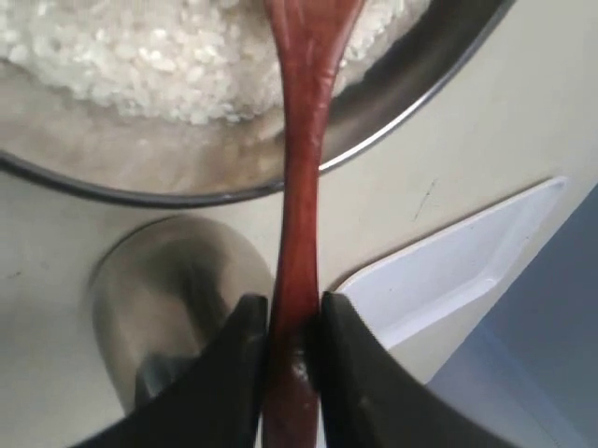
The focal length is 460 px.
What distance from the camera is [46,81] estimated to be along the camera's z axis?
9.5cm

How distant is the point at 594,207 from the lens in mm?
720

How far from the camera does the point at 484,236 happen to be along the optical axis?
0.426m

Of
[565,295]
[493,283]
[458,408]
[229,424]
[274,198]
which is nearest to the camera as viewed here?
[229,424]

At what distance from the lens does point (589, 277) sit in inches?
30.21

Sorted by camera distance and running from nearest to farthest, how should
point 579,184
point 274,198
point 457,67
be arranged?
point 457,67, point 274,198, point 579,184

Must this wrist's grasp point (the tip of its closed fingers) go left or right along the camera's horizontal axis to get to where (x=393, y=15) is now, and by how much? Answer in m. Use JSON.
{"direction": "right", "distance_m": 0.027}

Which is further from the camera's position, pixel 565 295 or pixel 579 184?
pixel 565 295

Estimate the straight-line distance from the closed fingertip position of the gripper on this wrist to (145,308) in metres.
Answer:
0.069

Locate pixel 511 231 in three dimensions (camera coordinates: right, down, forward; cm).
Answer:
(21.1, 2.7, 45.7)

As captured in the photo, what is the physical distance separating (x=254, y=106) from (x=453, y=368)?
1196mm

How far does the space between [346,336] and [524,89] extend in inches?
9.90

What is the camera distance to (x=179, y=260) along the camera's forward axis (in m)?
0.175

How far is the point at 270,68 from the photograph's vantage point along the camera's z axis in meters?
0.121

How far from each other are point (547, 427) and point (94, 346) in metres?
1.013

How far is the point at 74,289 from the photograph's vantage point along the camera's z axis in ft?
0.659

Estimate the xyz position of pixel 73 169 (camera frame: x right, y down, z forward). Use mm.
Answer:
(-43, -7, 89)

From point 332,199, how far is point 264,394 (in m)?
0.163

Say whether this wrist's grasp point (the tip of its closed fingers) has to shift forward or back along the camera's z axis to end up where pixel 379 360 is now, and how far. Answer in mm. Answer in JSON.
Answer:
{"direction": "back", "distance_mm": 36}

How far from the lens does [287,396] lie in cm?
10.3

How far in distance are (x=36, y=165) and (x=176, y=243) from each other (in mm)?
104

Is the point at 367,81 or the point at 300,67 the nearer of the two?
the point at 300,67

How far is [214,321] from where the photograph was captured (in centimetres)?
15.9

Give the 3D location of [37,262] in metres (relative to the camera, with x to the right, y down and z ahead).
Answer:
(-0.101, 0.023, 0.181)

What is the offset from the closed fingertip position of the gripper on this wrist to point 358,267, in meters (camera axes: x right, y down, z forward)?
(0.045, 0.014, 0.217)

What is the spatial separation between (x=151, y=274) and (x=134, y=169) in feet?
0.255

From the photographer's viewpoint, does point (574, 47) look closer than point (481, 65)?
No
